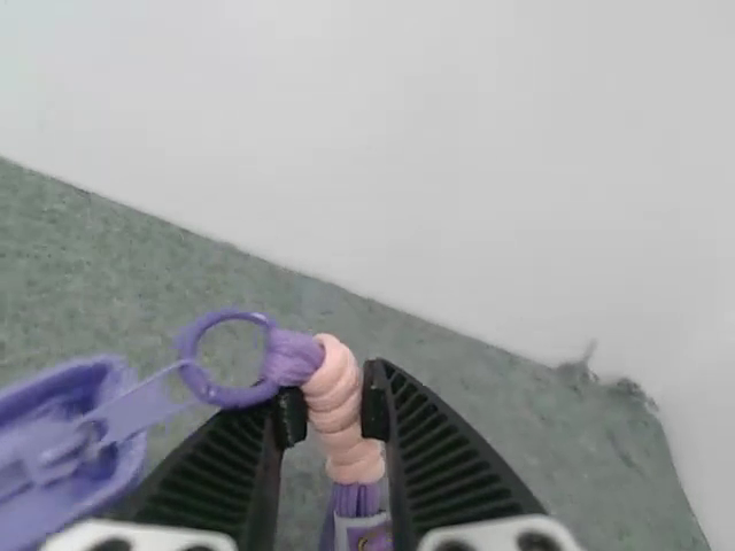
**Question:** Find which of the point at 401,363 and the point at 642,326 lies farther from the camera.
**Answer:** The point at 642,326

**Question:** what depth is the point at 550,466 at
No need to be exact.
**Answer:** 45 cm

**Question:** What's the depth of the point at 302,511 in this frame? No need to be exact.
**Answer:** 32 cm

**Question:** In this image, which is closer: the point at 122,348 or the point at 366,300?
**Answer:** The point at 122,348

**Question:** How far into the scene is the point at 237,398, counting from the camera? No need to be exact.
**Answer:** 10 cm

